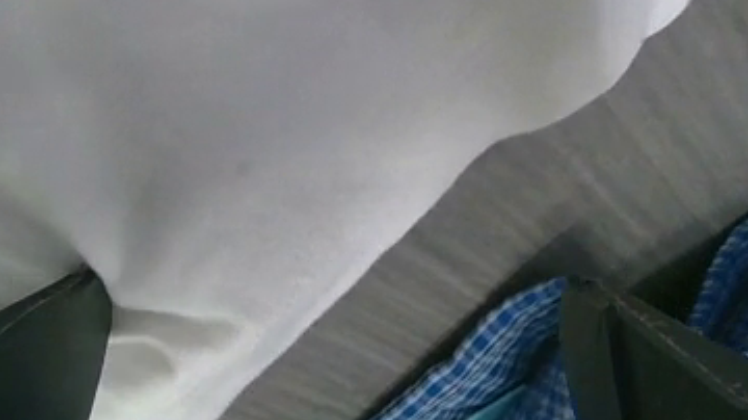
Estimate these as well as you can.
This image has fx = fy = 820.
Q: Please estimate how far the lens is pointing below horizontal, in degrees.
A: 41 deg
